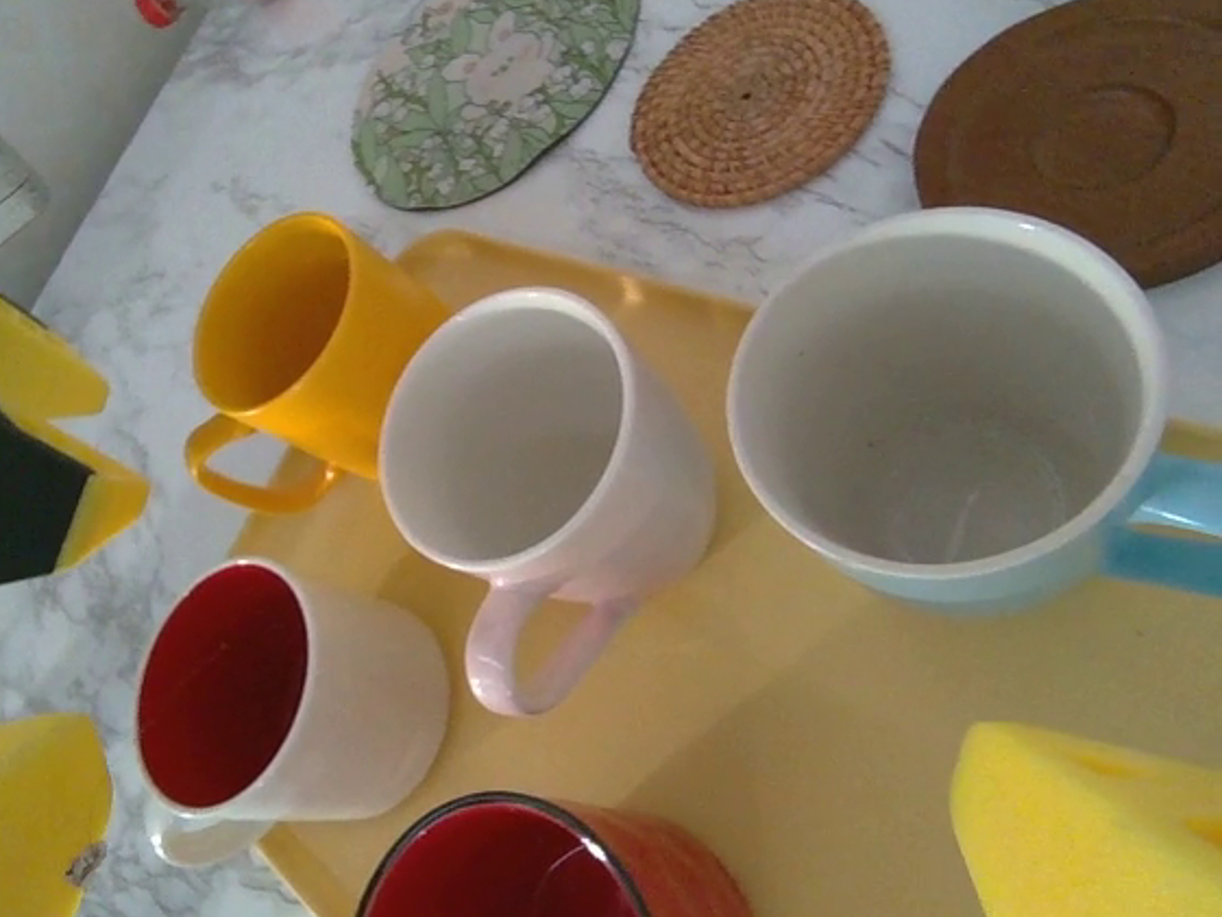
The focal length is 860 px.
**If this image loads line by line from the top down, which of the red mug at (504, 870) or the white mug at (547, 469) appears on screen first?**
the white mug

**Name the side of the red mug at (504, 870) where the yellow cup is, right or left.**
left

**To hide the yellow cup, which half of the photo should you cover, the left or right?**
left

